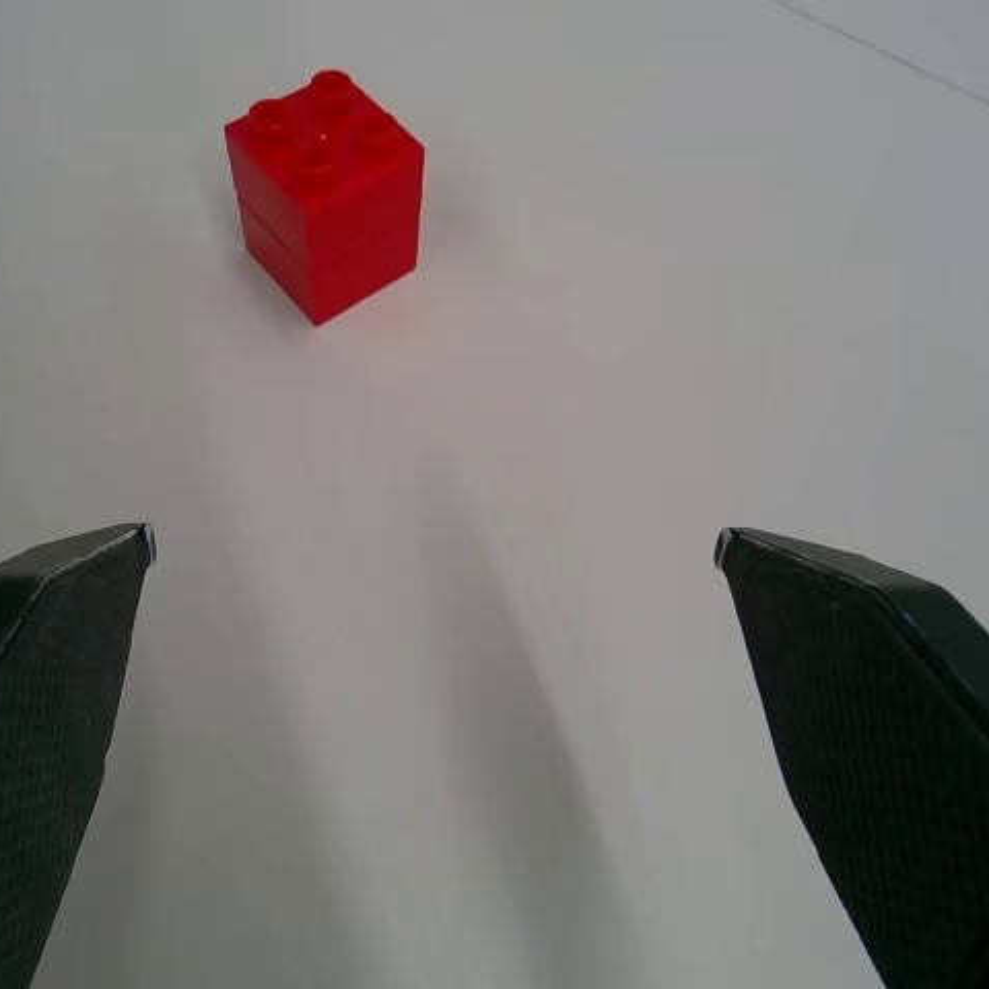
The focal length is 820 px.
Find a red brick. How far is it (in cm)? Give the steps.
Pixel: (326, 190)
Edges: (277, 100), (386, 284)
Size in pixels = sqrt((386 - 277)**2 + (284 - 100)**2) = 214 px
Real size ~ 4.7 cm
Distance = focal length * real size / size in pixels = 820 * 4.7 / 214 = 18.0 cm
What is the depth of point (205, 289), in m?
0.20
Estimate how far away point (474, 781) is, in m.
0.15
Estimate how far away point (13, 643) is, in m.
0.06
